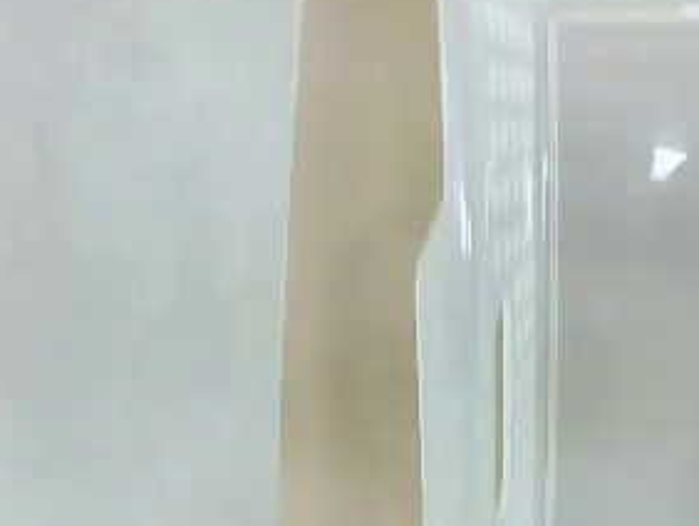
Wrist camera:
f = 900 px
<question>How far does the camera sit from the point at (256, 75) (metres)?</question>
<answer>1.166 metres.</answer>
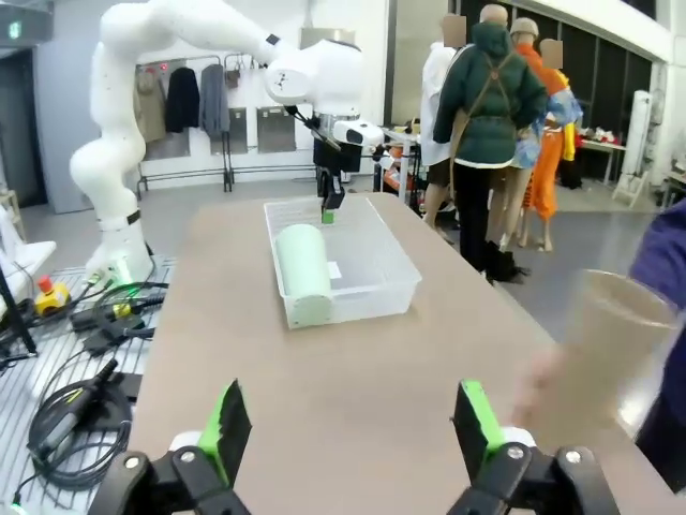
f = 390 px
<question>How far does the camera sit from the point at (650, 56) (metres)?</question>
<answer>3.650 metres.</answer>
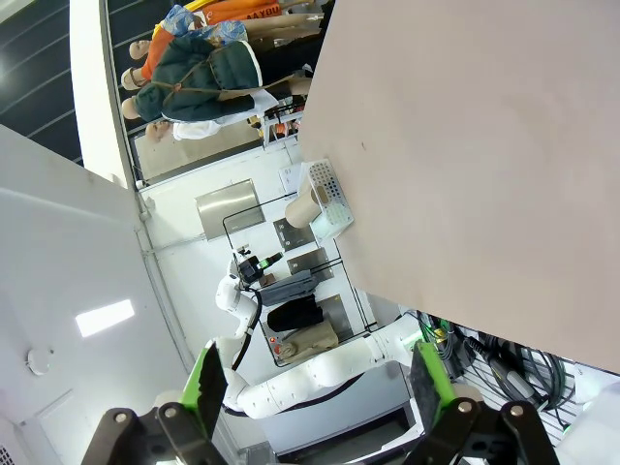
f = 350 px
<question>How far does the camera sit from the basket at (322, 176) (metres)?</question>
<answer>0.968 metres.</answer>
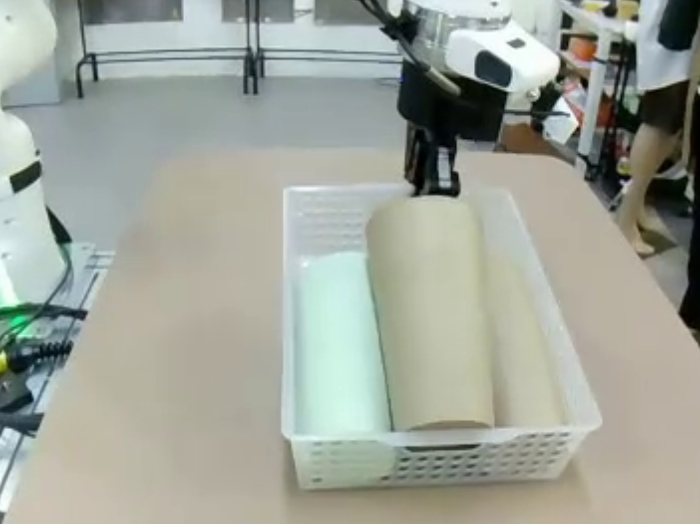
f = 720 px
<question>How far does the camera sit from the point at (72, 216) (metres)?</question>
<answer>2.636 metres.</answer>
